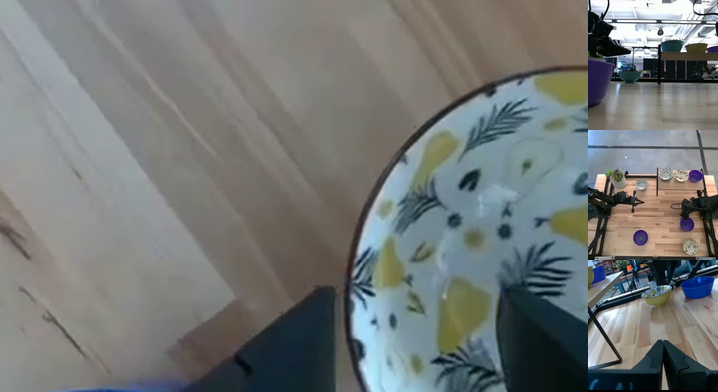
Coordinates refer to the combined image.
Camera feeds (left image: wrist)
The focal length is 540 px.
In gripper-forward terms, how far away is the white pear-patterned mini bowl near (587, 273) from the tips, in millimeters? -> 60 mm
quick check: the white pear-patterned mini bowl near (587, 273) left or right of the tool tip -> Right
